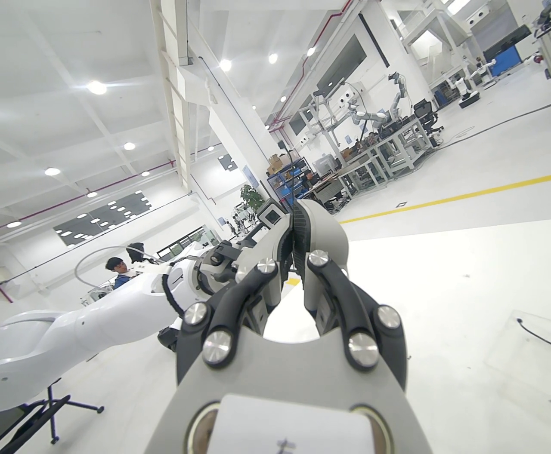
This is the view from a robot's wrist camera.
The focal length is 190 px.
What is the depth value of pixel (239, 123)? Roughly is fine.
497cm.
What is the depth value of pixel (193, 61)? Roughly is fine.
439cm.
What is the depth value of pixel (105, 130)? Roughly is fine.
476cm.
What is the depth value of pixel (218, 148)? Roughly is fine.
699cm.
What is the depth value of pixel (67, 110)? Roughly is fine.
392cm.
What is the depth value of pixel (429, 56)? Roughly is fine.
575cm.
